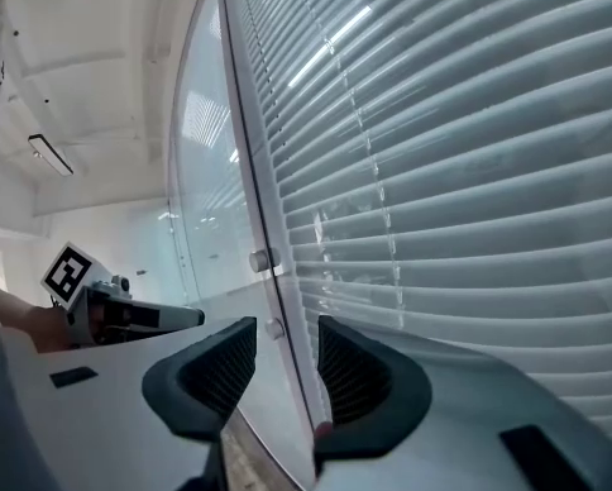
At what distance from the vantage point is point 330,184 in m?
0.191

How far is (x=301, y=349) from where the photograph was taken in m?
0.279

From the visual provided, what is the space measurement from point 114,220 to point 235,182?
12.551ft

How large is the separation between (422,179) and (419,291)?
0.089 metres

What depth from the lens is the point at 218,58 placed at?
0.316m

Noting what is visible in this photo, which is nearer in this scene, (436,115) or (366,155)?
(436,115)

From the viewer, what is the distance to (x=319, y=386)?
283 millimetres

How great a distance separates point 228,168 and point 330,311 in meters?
0.335

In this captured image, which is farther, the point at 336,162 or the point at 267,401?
the point at 267,401

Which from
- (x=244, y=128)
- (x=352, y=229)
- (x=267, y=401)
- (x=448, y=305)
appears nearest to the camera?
(x=448, y=305)

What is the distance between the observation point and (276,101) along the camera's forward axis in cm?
22.0

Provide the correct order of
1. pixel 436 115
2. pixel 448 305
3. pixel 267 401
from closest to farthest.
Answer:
1. pixel 436 115
2. pixel 448 305
3. pixel 267 401

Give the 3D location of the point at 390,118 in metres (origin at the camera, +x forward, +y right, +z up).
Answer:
(0.128, 0.070, 0.100)

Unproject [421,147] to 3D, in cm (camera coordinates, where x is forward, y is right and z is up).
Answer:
(11.9, 8.6, 6.9)

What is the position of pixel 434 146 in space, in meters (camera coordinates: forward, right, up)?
(0.112, 0.092, 0.068)

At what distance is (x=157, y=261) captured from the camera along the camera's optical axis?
8.990ft

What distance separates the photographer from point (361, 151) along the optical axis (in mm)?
156

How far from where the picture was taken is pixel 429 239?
0.435 ft

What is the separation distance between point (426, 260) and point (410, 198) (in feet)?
0.162

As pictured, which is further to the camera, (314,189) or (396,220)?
(314,189)

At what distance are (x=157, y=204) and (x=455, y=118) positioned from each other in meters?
3.734

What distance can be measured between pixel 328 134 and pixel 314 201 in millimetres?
75

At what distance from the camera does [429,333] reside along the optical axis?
0.474 ft
